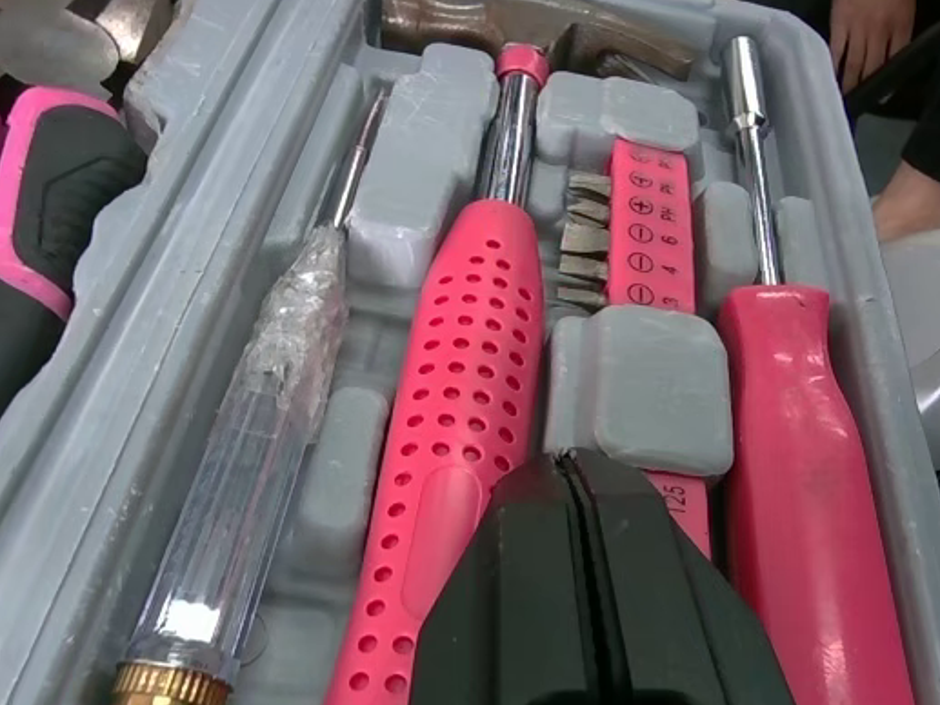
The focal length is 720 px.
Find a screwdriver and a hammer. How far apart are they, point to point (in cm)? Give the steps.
Screwdriver: pixel (806, 553), depth ≈ 9.5 cm
Hammer: pixel (579, 35), depth ≈ 16.5 cm
Offset in the image plane ≈ 10.9 cm
Depth offset = 16.5 - 9.5 = 7.0 cm
Straight-line distance = √(offset in the image plane² + depth offset²) = √(10.9² + 7.0²) = 13.0 cm
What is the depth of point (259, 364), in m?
0.103
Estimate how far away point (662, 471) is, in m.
0.103
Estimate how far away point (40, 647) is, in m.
0.076
